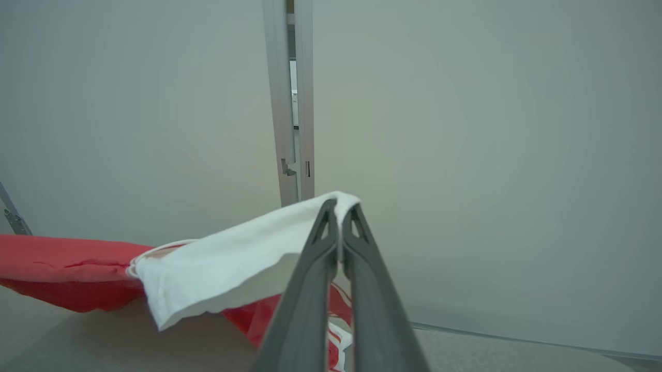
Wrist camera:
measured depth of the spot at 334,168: 52.2 centimetres.
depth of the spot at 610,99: 39.8 centimetres.
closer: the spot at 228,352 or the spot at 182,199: The spot at 228,352.
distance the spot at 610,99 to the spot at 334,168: 48.1 centimetres.
